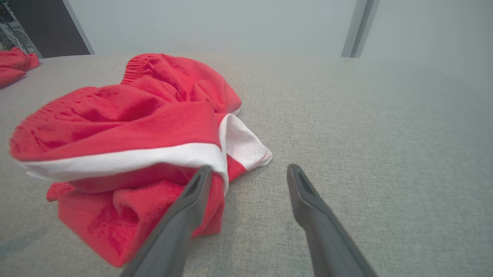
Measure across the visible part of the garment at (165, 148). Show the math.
Real size ≈ 17.5 cm
Edge pixels: (58, 212), (241, 104)
Size in the image = sqrt((241 - 58)^2 + (212 - 104)^2) = 212 px
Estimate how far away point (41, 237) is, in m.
0.14
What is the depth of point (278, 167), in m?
0.17
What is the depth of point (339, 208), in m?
0.14
